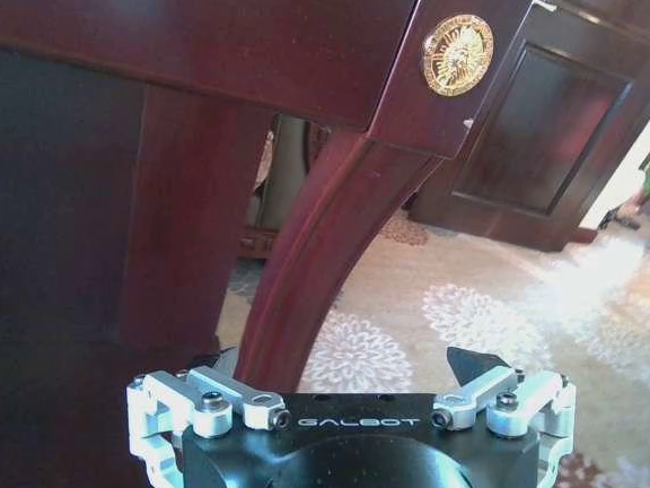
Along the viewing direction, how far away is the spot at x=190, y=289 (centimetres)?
About 78.6 cm.

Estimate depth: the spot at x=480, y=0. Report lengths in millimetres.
About 234 mm.

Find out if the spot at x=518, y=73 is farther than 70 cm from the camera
Yes.

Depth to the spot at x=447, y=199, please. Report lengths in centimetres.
About 191.4 cm.

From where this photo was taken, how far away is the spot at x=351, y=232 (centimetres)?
About 33.7 cm.

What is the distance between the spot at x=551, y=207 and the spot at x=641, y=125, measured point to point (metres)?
About 0.495 m.

